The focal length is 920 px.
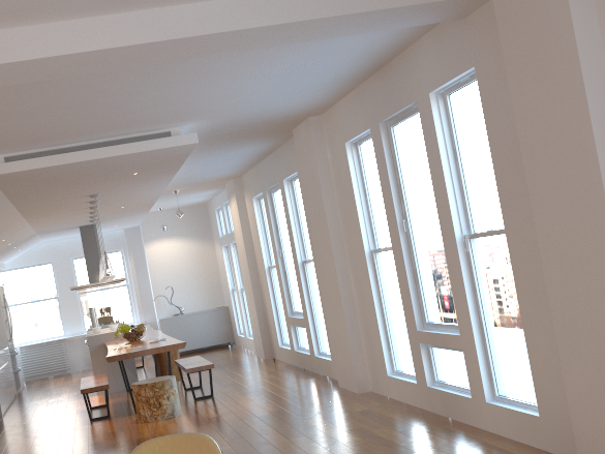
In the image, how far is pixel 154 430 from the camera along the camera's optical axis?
865 cm

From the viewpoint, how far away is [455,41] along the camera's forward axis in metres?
5.84

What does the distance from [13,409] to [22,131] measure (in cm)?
686

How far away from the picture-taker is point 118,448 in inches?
315

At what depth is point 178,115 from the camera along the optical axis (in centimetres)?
744

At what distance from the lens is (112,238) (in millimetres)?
17430

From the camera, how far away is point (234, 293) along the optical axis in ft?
53.8

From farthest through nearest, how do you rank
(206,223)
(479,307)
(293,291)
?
1. (206,223)
2. (293,291)
3. (479,307)

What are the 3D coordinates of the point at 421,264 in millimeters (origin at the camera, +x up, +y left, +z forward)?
(-292, -918, 7256)

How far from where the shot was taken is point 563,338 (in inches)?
193

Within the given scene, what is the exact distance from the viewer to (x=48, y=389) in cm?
1455

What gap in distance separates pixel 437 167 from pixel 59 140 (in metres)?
3.14

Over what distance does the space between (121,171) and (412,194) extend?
3071 mm

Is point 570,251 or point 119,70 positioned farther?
point 119,70

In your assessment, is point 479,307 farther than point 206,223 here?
No

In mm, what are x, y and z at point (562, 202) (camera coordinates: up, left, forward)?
(120, -1276, 4691)

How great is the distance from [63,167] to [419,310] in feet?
10.6

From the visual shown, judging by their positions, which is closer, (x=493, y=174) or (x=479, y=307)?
(x=493, y=174)

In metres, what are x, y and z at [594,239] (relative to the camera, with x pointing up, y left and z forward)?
(-0.06, -1.36, 4.47)

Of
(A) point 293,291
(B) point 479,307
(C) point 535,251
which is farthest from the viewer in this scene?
(A) point 293,291

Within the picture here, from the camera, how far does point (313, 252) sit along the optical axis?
33.2 feet

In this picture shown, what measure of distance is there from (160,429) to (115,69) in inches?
178

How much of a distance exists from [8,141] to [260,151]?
4.20 m
